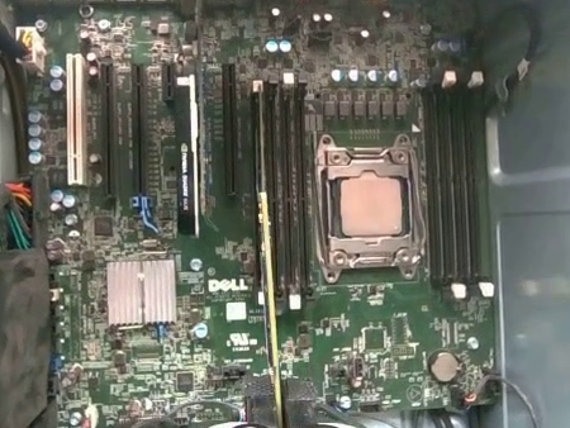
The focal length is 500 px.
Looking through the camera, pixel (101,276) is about 32.8 centimeters away.
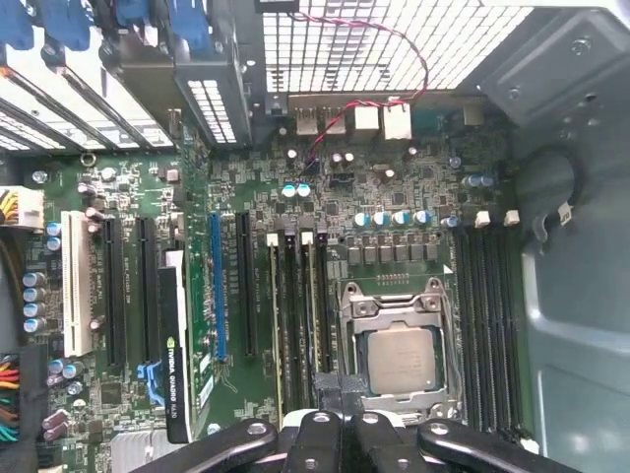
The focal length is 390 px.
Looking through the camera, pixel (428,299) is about 25.6 centimeters away.
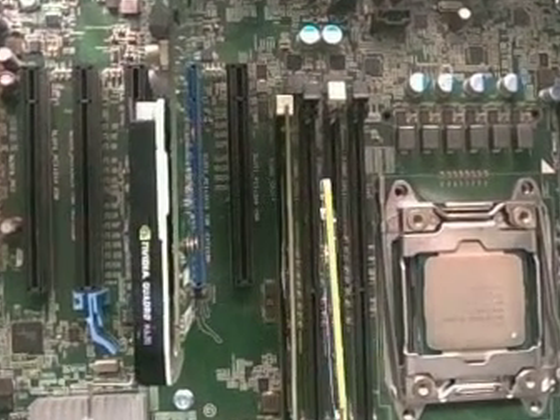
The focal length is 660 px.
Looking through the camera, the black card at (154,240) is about 20.4 centimeters away.
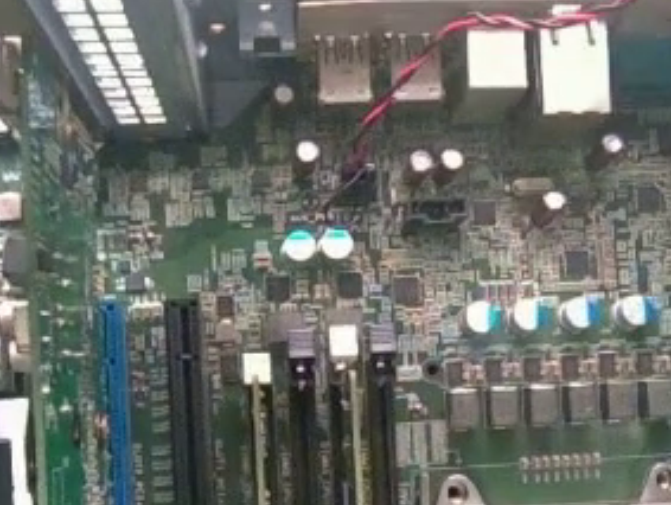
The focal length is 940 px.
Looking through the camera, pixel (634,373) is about 24.7 centimeters away.
